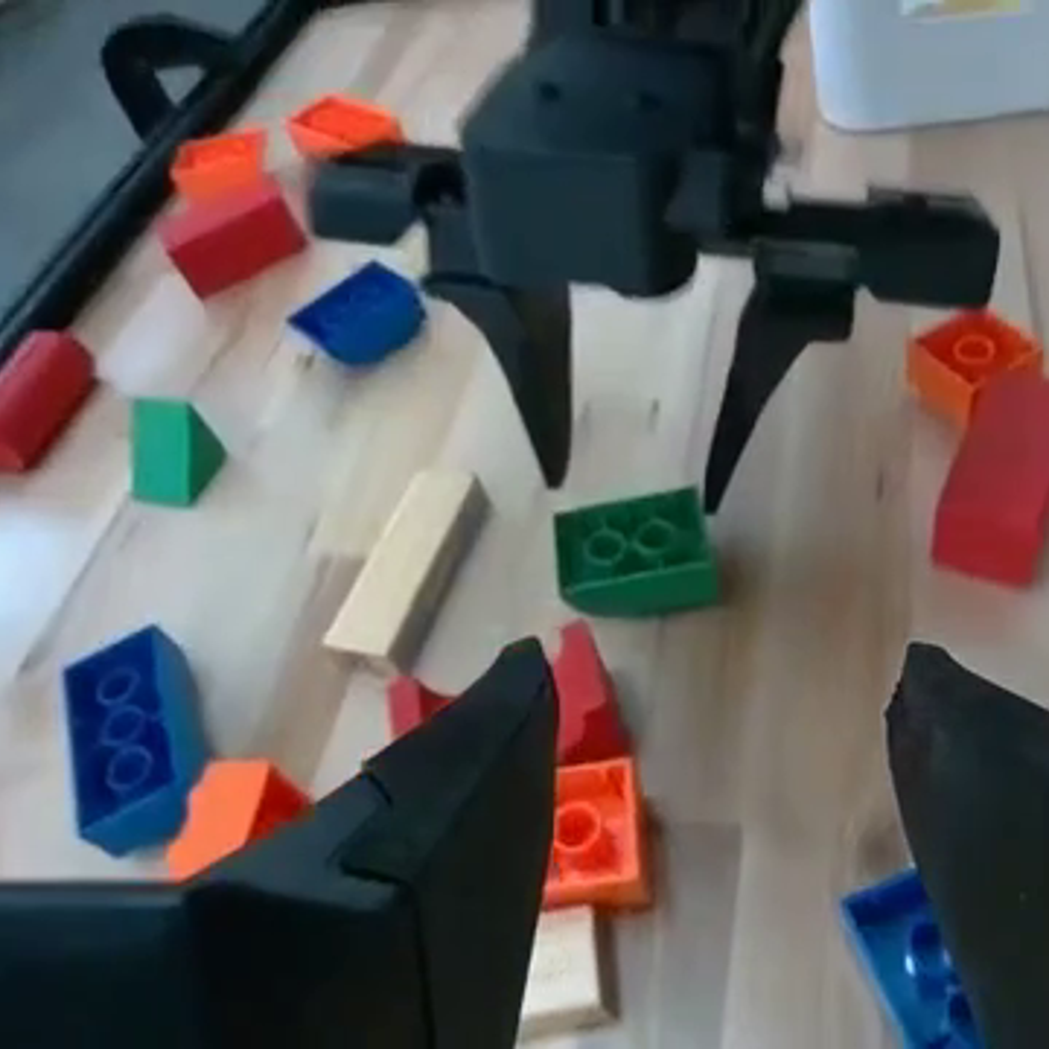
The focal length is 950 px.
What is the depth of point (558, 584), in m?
0.29
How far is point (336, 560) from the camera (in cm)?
33.9
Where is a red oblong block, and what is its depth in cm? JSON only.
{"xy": [30, 397], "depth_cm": 39.8}
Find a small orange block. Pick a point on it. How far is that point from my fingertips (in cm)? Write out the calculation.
Where the fingertips would meet: at (719, 698), depth ~ 11.0 cm
Small orange block: at (977, 348), depth ~ 31.9 cm
Forward = object depth - fingertip depth = 31.9 - 11.0 = 20.9 cm
Right of the fingertips ~ 10.7 cm
Down from the fingertips ~ -8.2 cm
Total distance = sqrt(forward**2 + right**2 + down**2) = sqrt(20.9**2 + 10.7**2 + (-8.2)**2) = 24.9 cm
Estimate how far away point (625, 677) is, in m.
0.29
